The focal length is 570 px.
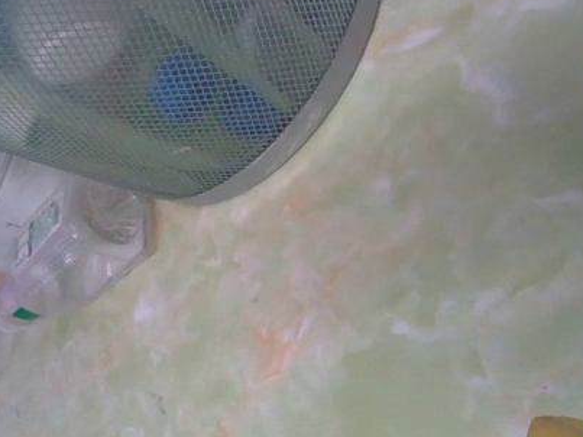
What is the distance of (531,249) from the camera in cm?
19.8

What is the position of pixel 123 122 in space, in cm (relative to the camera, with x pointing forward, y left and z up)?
(24.4, 7.4, 4.3)

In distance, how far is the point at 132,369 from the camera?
0.331 m

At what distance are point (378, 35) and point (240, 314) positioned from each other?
0.152 meters

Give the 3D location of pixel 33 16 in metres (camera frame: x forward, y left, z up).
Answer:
(0.193, 0.092, 0.072)

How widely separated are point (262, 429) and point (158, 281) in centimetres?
12.7

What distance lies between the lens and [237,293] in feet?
0.950

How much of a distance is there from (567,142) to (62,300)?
0.318m

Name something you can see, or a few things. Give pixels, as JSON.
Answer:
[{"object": "clear bottle", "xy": [49, 285]}]

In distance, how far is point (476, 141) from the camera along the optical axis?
0.224 meters

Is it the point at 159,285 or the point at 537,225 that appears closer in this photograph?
the point at 537,225

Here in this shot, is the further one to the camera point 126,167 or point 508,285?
point 126,167

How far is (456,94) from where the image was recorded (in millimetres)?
237

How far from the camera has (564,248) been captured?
191mm

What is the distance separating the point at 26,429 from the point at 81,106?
290 mm

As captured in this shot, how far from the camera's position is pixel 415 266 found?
0.225 metres

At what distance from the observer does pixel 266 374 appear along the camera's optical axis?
25.9 centimetres
